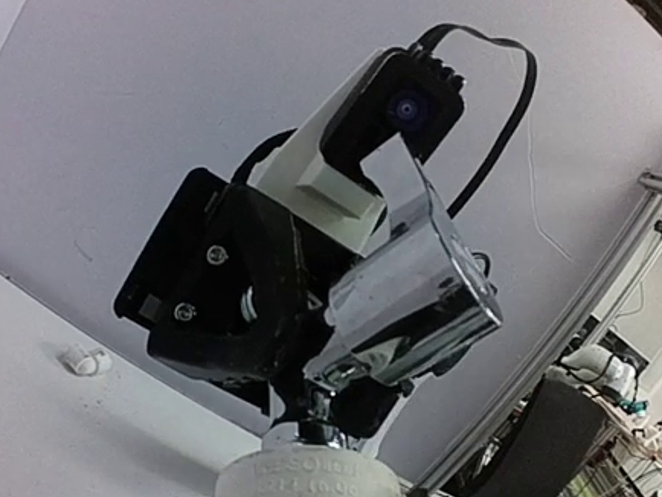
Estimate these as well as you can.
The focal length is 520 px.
The small fitting near x=80, y=357 lies at roughly 69 cm from the camera.
The camera depth at the faucet near x=411, y=305 is 11 cm.
In camera coordinates, the point at x=630, y=366 has a depth of 189 cm.
